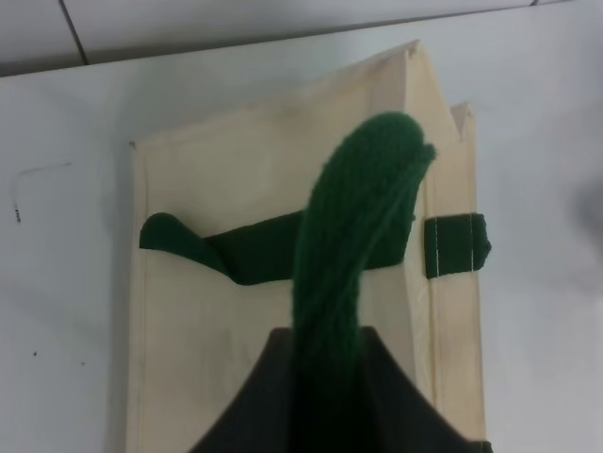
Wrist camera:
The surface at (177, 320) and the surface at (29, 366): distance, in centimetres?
11.1 centimetres
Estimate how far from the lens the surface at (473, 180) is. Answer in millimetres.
499 millimetres
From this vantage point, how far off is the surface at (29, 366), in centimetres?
42.5 centimetres
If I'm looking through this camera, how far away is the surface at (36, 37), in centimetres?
46.3 centimetres
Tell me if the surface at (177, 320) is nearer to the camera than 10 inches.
no
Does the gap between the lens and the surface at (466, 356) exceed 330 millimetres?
yes
